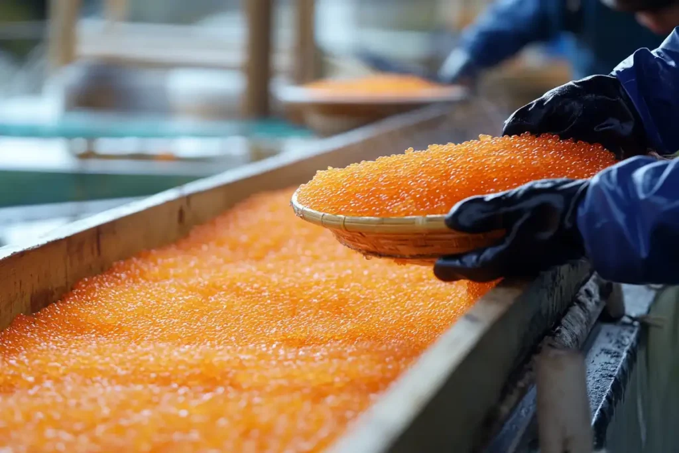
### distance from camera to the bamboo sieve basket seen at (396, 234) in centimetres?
103.9 cm

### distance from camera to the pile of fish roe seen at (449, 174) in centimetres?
109.8 cm

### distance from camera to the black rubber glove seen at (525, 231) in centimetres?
98.1 cm

